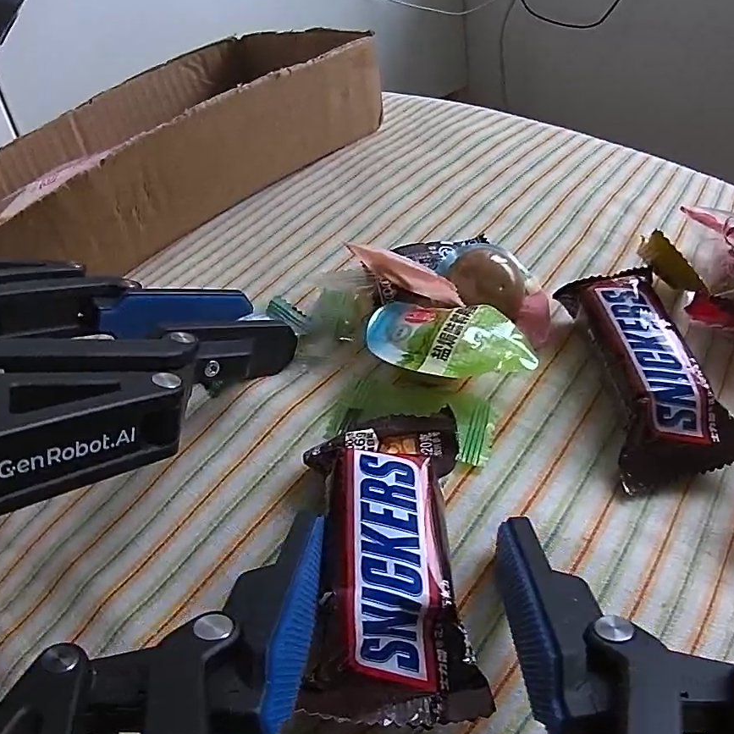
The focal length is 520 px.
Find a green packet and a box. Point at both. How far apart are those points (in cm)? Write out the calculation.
Green packet: at (471, 341), depth ≈ 15.1 cm
Box: at (113, 180), depth ≈ 18.4 cm
Difference in the image plane ≈ 16.3 cm
Depth difference = 18.4 − 15.1 = 3.3 cm
Distance = √(difference in the image plane² + depth difference²) = √(16.3² + 3.3²) = 16.6 cm
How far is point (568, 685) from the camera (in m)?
0.068
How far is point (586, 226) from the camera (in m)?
0.215
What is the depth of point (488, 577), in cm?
12.2
